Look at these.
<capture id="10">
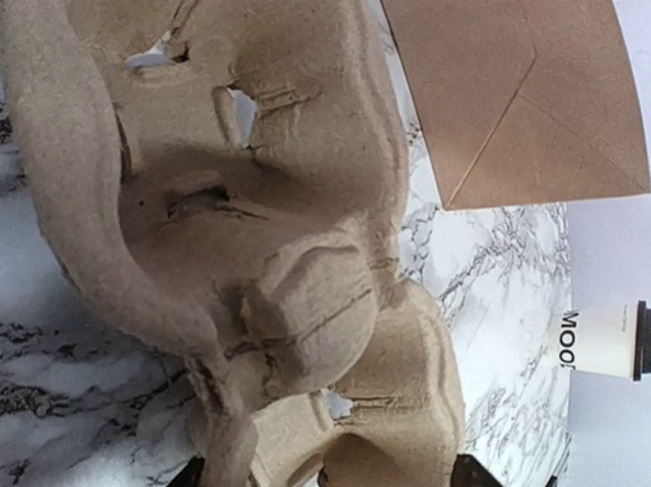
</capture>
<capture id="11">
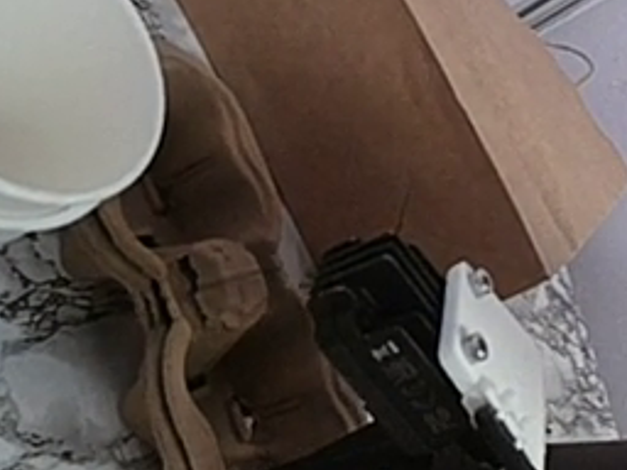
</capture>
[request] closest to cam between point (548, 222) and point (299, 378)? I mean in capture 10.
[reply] Point (299, 378).
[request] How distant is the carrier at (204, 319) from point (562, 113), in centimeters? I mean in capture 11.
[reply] 35.3 cm.
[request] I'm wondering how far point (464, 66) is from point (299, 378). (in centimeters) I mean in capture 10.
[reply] 18.6 cm.
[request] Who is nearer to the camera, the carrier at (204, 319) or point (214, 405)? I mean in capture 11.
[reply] The carrier at (204, 319).
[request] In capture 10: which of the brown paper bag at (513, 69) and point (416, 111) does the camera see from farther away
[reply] Point (416, 111).
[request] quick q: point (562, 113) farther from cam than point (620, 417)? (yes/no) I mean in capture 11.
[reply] No.
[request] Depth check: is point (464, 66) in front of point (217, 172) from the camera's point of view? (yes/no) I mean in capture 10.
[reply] No.
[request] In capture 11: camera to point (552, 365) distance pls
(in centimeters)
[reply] 67.9 cm.
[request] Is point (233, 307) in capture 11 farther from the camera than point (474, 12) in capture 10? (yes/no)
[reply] Yes.
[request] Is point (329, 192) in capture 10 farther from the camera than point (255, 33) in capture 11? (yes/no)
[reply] No.
